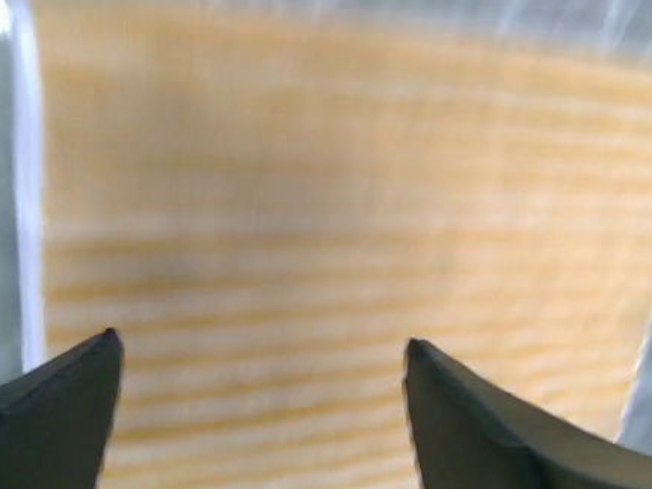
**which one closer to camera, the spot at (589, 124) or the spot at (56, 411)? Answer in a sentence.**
It's the spot at (56, 411).

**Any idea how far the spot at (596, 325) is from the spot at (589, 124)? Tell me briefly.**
Around 11.7 centimeters.

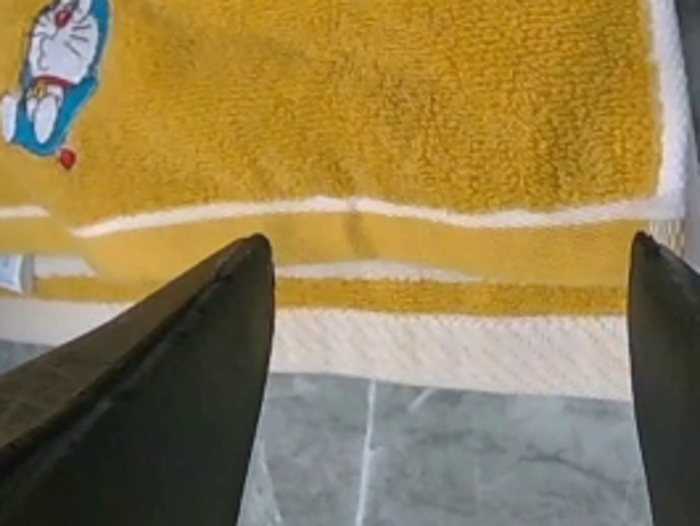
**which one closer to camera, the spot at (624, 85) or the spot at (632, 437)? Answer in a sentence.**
It's the spot at (624, 85).

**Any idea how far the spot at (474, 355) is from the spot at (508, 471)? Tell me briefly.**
Around 3.0 centimeters.

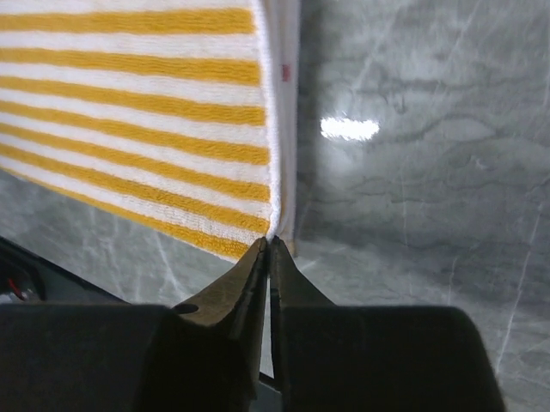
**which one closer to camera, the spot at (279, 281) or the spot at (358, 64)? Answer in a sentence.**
It's the spot at (279, 281).

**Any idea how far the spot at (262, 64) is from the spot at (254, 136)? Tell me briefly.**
Around 3.0 centimeters.

